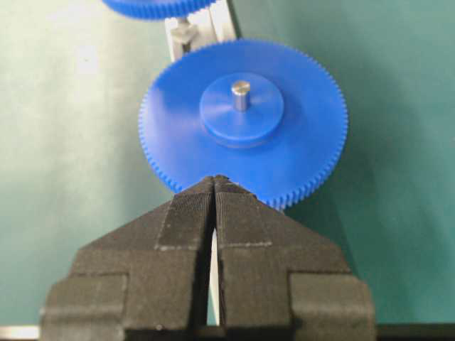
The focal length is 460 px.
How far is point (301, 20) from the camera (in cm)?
45.4
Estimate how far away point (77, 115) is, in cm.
41.4
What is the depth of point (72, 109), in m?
0.42
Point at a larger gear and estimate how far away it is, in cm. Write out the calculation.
Pixel: (242, 142)
Endpoints: (142, 104), (346, 136)
Apparent size = √((346 − 142)² + (136 − 104)²) = 206 px
Actual size ≈ 15.0 cm
Depth = focal length × actual size ÷ apparent size = 460 × 15.0 ÷ 206 = 33.5 cm
